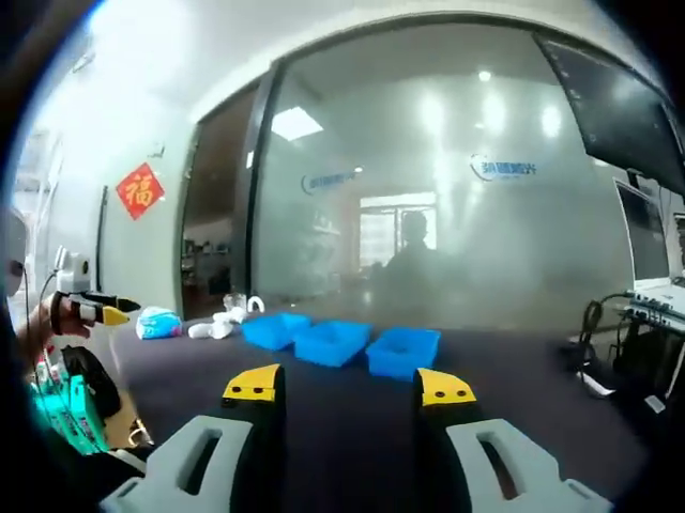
| the spot at pixel (487, 270) depth beyond the spot at pixel (436, 347) (millimeters) | 227 |
| farther target (the spot at pixel (425, 290), the spot at pixel (245, 378)) | spot at pixel (425, 290) |
| direct distance the spot at pixel (436, 347)–the spot at pixel (487, 270) (millimeters) | 368 |
| distant one of the spot at pixel (412, 265), the spot at pixel (214, 190) | spot at pixel (214, 190) |
| camera-to-spot at pixel (352, 229) distance (millimeters) | 786 |
